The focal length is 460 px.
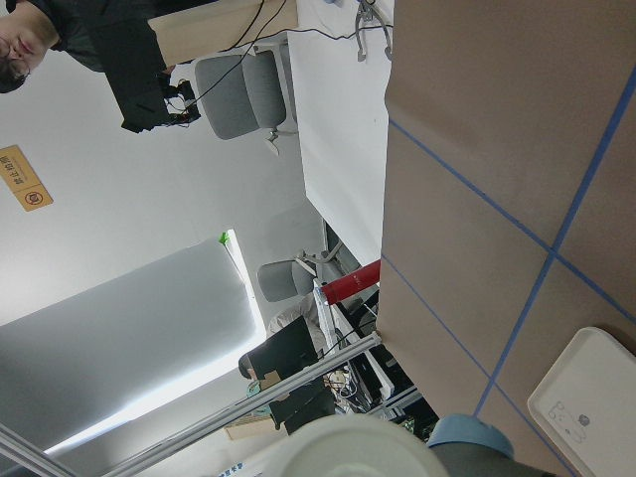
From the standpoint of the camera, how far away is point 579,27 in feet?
1.563

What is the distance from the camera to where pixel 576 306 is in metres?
0.642

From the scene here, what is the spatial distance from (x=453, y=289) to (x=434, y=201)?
19.7 cm

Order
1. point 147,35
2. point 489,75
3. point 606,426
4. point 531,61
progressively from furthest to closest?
point 147,35 > point 606,426 > point 489,75 > point 531,61

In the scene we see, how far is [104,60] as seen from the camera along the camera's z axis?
1141 mm

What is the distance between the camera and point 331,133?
4.694 feet

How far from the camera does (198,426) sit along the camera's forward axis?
1292 mm

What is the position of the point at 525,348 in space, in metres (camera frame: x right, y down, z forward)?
(0.355, 0.192, 0.792)

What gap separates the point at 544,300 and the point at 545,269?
0.058 metres

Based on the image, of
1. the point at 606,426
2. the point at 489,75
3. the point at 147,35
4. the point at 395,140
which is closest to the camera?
the point at 489,75

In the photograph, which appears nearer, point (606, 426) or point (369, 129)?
point (606, 426)

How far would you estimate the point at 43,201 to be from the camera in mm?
2648

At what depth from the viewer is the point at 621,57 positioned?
0.451 metres

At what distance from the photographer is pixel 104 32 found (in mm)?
1101

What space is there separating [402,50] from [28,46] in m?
1.130

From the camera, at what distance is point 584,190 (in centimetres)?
55.4

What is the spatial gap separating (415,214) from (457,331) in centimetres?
27.1

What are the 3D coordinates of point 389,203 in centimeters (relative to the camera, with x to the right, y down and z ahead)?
(15.7, -7.6, 103.1)

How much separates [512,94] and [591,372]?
1.349 feet

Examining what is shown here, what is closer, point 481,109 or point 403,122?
point 481,109

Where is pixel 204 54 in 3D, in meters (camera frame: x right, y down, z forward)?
(-0.314, -0.499, 1.254)

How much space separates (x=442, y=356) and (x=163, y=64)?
3.405ft
